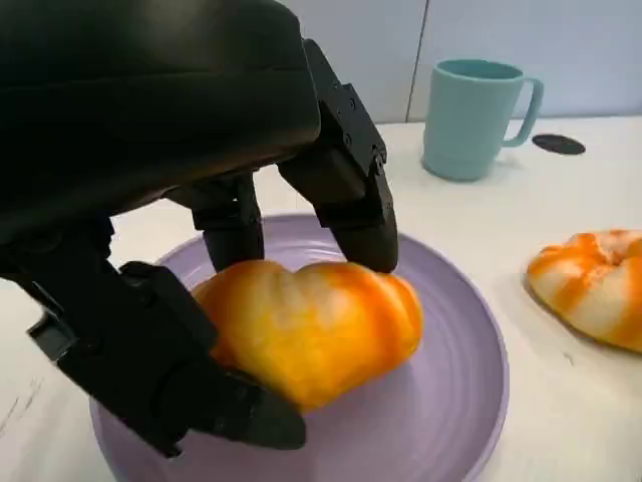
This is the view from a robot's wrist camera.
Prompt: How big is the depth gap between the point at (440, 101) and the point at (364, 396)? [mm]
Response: The camera's distance to the point at (440, 101) is greater than its distance to the point at (364, 396) by 141 mm.

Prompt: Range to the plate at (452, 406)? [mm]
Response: From the lens, the plate at (452, 406) is about 187 mm away.

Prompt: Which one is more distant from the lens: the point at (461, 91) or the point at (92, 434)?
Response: Of the point at (461, 91) and the point at (92, 434), the camera is farther from the point at (461, 91).

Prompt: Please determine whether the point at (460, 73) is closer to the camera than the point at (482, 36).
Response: yep

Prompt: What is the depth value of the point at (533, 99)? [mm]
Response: By my estimate, the point at (533, 99) is 361 mm from the camera.

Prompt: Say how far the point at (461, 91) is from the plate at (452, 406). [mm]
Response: The distance separating the point at (461, 91) and the plate at (452, 406) is roughly 247 mm.

